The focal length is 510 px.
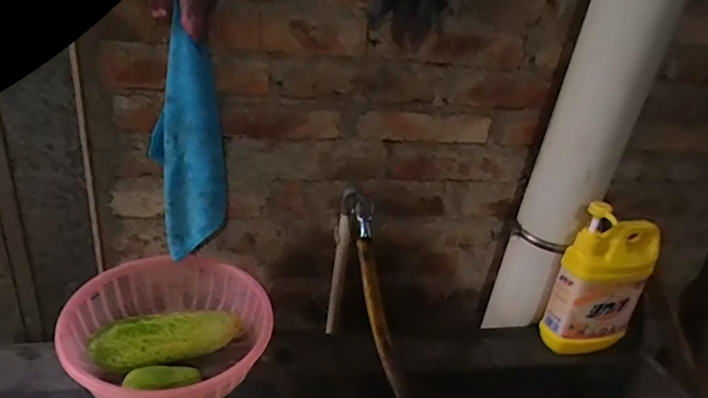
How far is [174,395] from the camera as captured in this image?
594 mm

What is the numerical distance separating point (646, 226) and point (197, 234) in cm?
67.1

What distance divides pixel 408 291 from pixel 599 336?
0.32 meters

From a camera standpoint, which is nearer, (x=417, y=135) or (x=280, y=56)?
(x=280, y=56)

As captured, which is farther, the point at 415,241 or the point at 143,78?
the point at 415,241

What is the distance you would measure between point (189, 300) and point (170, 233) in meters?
0.14

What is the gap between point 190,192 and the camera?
723 millimetres

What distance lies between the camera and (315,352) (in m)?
0.77

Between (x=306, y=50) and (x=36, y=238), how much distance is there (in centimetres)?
65.1

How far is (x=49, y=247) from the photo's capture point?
3.179 ft

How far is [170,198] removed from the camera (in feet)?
2.41

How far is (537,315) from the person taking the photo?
854mm

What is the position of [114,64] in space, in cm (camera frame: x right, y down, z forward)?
(-31.1, -17.4, 66.7)

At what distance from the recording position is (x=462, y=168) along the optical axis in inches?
33.47

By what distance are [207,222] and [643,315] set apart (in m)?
0.92

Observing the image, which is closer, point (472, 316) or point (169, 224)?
point (169, 224)

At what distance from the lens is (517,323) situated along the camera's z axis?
34.94 inches

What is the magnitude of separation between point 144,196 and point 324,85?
31.0 centimetres

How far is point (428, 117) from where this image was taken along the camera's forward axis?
0.81 m

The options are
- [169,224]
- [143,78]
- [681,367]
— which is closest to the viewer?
[143,78]

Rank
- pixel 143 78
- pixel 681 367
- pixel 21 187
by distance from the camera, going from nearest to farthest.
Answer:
pixel 143 78 → pixel 21 187 → pixel 681 367

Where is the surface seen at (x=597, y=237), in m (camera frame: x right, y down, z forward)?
(0.349, 0.056, 0.745)

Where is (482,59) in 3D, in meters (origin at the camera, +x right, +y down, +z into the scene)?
(0.190, -0.208, 0.780)
